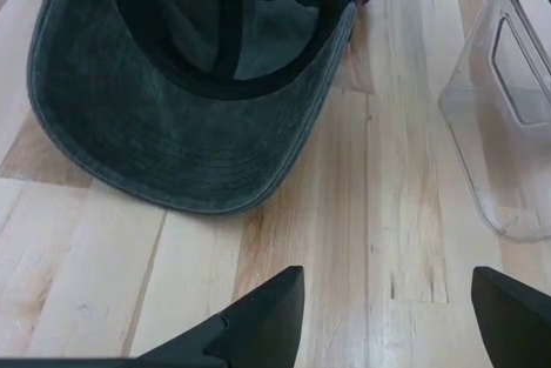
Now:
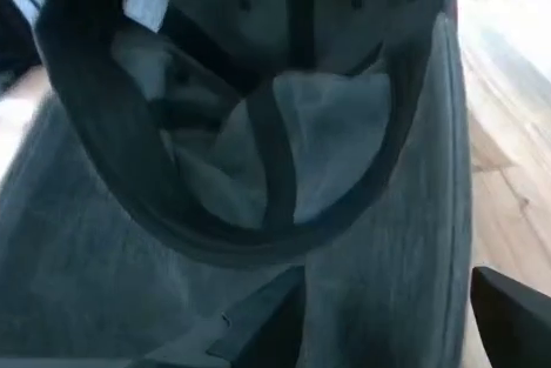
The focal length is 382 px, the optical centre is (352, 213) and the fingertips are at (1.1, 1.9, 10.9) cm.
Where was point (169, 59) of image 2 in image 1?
out of view
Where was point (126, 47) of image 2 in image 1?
out of view
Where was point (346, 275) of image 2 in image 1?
[259, 118]
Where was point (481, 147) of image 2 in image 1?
[363, 77]
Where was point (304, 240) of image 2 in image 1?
[239, 91]
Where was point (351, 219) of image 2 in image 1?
[269, 91]
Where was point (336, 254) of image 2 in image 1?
[257, 105]
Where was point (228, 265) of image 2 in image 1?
[190, 90]
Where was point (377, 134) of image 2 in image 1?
[300, 46]
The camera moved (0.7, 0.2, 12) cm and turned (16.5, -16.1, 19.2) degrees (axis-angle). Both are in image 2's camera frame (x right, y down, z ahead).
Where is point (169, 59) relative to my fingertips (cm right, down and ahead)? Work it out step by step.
Same point in image 1: out of view, so can't triangulate
Depth ≈ 19.5 cm
Right of the camera = (x - centre x) × depth / focal length = (169 - 352) × 19.5 / 382 = -9.3 cm
Down from the camera = (y - centre y) × depth / focal length = (59 - 213) × 19.5 / 382 = -7.9 cm
From the fingertips = (right, down, depth) - fingertips = (-9.3, -7.9, 19.5) - (1.1, 1.9, 10.9) = (-10.4, -9.8, 8.6) cm
Would the fingertips close on that exact spot? no
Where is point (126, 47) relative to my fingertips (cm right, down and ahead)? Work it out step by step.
Same point in image 1: out of view, so can't triangulate
Depth ≈ 18.5 cm
Right of the camera ≈ -11.1 cm
Down from the camera ≈ -8.1 cm
From the fingertips = (right, down, depth) - fingertips = (-11.1, -8.1, 18.5) - (1.1, 1.9, 10.9) = (-12.2, -10.0, 7.6) cm
Would the fingertips close on that exact spot? no
